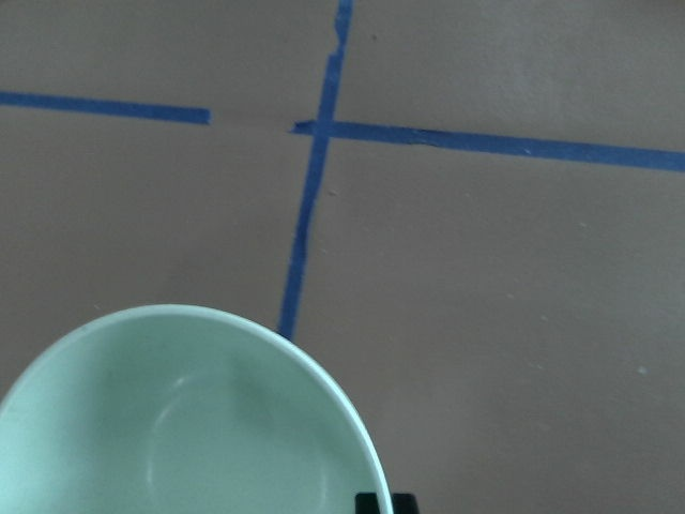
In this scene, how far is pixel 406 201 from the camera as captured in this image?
271mm

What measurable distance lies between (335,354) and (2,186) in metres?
0.249

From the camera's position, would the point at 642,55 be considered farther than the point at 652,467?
Yes

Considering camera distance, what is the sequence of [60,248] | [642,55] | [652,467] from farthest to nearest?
[60,248]
[642,55]
[652,467]

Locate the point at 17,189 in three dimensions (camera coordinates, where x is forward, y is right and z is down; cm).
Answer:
(32.3, -21.3, -4.3)

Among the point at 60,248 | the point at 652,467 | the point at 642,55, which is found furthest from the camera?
the point at 60,248

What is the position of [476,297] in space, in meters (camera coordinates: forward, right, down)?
(0.256, 0.069, 0.022)

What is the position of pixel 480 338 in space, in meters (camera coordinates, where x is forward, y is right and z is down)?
(0.252, 0.069, 0.043)

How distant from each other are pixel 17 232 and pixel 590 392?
1.140ft

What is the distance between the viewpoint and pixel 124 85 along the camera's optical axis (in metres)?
0.319

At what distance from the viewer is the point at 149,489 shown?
19.6 centimetres

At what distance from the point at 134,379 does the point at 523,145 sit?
8.58 inches

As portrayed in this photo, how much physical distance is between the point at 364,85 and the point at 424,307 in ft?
0.434

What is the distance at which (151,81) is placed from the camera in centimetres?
31.5

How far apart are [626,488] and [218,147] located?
279 mm

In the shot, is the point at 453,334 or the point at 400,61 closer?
the point at 453,334

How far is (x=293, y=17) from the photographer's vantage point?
11.90 inches

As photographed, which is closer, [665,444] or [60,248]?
[665,444]

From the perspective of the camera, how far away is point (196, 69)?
0.310 meters

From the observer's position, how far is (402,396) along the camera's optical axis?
0.255 metres

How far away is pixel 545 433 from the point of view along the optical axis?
0.240 meters

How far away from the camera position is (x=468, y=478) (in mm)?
243

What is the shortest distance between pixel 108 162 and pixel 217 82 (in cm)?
8.5
